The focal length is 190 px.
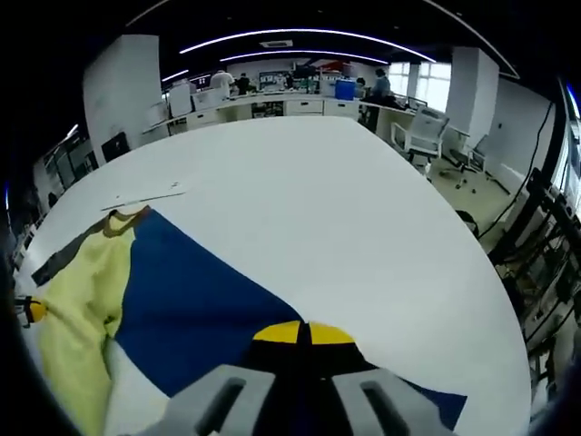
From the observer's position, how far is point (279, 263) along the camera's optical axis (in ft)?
0.586

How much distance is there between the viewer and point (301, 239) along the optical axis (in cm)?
20.2

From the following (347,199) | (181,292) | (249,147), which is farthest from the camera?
(249,147)

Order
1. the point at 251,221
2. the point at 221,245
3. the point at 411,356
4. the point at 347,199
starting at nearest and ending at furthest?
1. the point at 411,356
2. the point at 221,245
3. the point at 251,221
4. the point at 347,199

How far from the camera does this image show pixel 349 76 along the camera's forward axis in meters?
3.981

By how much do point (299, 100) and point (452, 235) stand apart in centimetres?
202.6

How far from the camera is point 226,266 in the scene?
0.173m

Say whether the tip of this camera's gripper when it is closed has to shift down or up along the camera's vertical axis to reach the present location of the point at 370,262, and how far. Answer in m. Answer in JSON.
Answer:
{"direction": "up", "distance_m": 0.026}

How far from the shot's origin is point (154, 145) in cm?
62.6

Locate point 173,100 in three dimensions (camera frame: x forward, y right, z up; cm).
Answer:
(144.4, -146.0, 153.7)

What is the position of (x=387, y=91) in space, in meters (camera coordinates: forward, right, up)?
(2.991, 1.885, 3.082)

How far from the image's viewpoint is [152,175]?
362 mm

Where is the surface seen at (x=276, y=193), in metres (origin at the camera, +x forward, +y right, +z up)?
(0.266, -0.034, 0.056)

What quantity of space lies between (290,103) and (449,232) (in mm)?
2028

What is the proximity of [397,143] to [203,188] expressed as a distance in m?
2.093

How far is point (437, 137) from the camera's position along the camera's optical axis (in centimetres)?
149.1

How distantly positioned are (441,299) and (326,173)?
253 millimetres

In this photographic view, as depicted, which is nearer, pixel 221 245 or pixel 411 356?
pixel 411 356

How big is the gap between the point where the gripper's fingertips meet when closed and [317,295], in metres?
0.027

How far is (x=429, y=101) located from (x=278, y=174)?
202.15 inches

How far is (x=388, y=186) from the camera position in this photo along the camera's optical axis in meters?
0.285

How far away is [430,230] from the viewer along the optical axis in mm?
209

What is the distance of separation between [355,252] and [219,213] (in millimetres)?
176

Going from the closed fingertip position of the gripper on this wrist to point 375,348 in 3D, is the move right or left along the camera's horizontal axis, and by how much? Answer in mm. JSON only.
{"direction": "right", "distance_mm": 45}

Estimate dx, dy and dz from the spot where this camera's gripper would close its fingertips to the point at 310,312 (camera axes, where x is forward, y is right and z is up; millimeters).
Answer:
(15, -3, -8)

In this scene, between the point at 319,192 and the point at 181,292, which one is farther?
the point at 319,192

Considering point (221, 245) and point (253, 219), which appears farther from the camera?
point (253, 219)
